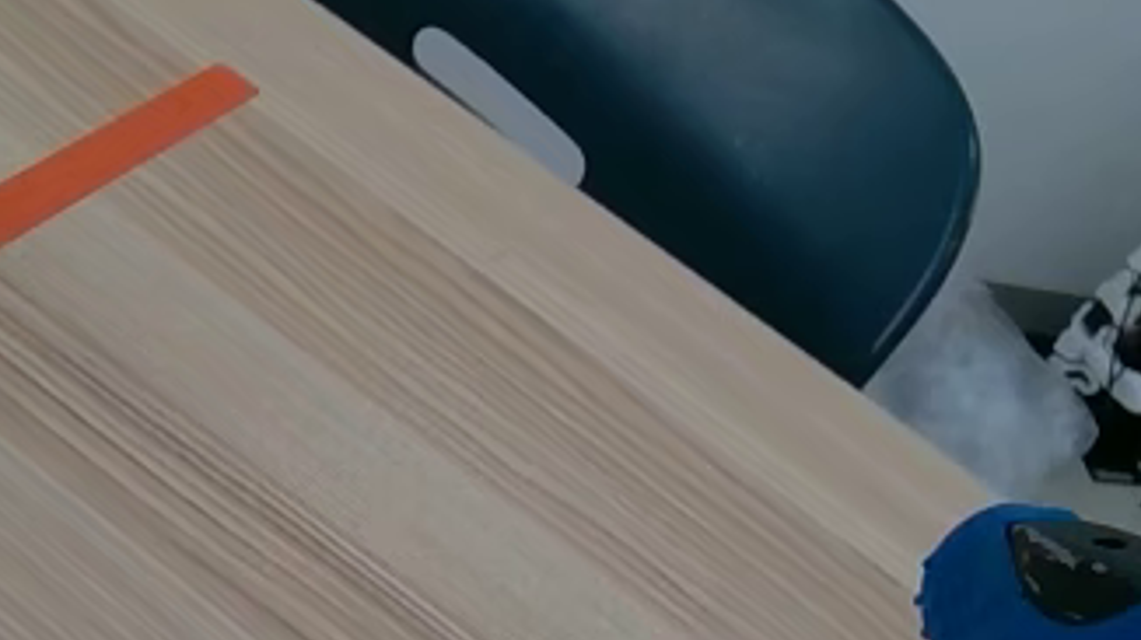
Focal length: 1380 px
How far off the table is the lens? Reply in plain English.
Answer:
The lens's height over the table is 317 millimetres.
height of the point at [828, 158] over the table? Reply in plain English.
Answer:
The point at [828, 158] is 28 millimetres above the table.
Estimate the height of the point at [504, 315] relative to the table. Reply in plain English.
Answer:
Measured up from the table, the point at [504, 315] is at 0 millimetres.
